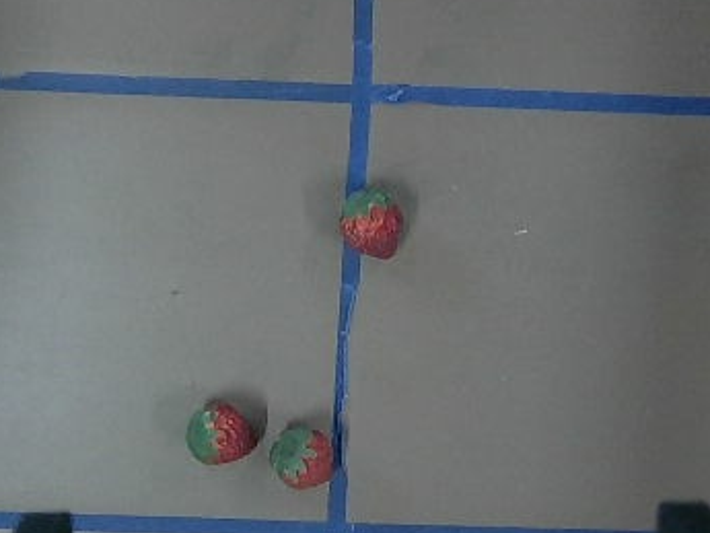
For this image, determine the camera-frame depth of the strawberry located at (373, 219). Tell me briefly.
Maybe 18.6 inches.
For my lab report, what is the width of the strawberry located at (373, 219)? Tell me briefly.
Probably around 1.2 inches.
